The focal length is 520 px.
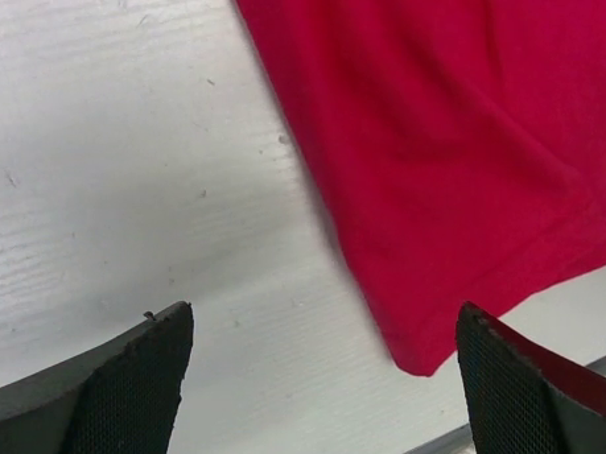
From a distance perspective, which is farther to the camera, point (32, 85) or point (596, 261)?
point (596, 261)

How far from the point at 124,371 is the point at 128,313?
97 mm

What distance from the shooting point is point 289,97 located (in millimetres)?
193

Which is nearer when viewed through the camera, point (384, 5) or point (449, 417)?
point (384, 5)

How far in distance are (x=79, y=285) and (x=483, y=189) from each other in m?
0.170

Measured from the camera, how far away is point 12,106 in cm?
17.2

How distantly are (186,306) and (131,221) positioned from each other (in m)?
0.037

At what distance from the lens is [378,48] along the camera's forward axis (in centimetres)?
19.6

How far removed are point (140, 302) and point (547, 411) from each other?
15.6cm

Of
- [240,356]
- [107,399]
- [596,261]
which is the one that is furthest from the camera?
[596,261]

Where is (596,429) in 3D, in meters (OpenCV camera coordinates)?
(0.040, 0.028, 0.065)

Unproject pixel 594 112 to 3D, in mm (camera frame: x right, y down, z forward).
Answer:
(141, -55, 239)

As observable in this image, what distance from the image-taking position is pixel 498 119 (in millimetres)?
217

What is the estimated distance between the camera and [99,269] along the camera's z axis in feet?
0.631

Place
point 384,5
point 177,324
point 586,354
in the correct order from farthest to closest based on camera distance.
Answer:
point 586,354, point 384,5, point 177,324

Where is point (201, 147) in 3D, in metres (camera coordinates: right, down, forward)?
(-0.037, -0.029, 0.192)

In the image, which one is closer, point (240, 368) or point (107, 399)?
point (107, 399)

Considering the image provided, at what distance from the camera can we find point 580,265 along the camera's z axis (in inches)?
9.85

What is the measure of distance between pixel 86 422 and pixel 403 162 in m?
0.158

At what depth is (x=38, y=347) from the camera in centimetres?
19.3

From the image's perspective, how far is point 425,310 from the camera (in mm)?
231

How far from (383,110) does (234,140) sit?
0.195ft

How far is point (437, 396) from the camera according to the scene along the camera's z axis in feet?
0.852
